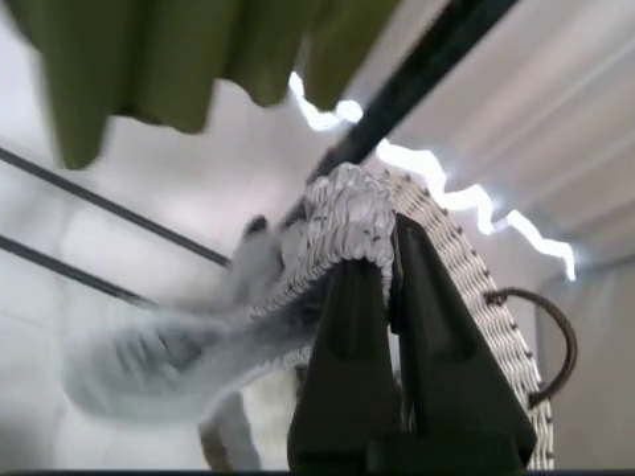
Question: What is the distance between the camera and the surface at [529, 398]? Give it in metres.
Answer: About 0.51 metres.

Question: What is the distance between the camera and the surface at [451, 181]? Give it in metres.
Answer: About 1.30 metres.

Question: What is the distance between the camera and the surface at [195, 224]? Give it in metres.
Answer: About 0.89 metres.

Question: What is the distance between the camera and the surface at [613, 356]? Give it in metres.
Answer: About 1.03 metres.

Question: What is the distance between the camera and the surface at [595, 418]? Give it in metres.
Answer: About 1.00 metres.

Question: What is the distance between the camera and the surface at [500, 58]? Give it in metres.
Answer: About 0.96 metres.

